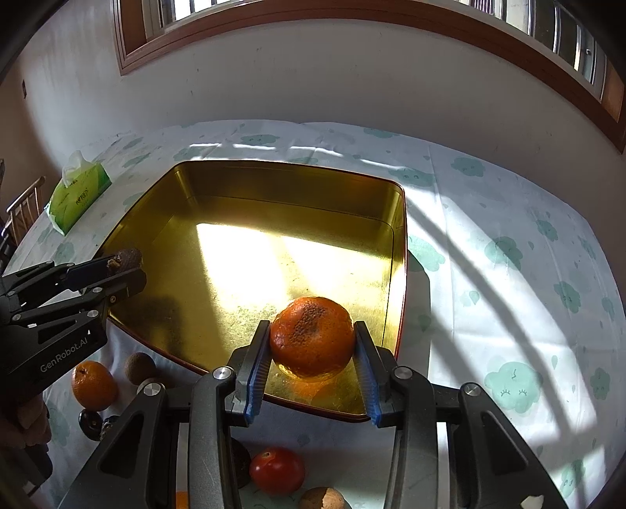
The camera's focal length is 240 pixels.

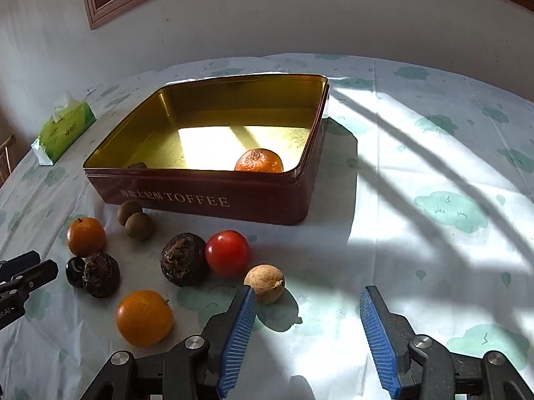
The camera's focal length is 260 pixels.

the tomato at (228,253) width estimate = 31 mm
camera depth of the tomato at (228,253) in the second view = 159 mm
